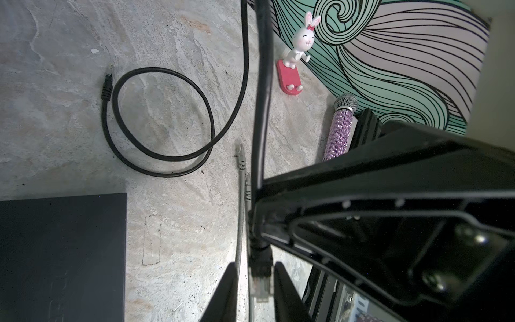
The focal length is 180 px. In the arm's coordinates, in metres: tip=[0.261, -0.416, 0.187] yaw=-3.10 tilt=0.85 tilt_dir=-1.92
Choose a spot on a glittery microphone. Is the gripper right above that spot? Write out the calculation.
Glittery microphone: pixel (346, 104)
Going straight down, the gripper lands at: (252, 270)
Gap right in the image: about 0.293 m
Gap up in the image: about 0.263 m
Image right, in the arm's axes = (cos(yaw), sin(yaw)) = (cos(-3.10), sin(-3.10)) = (-0.999, -0.042)
Image up, in the arm's axes = (-sin(yaw), cos(yaw)) = (0.042, -0.999)
Move = gap right * image right + gap up * image up = 0.293 * (-0.999, -0.042) + 0.263 * (0.042, -0.999) = (-0.282, -0.275) m
New position = tip + move = (0.261, -0.416) + (-0.282, -0.275) = (-0.021, -0.691) m
Distance to move = sqrt((-0.282)^2 + (-0.275)^2) = 0.394 m
Lined up (within 0.02 m)? 0.394 >= 0.02, so no
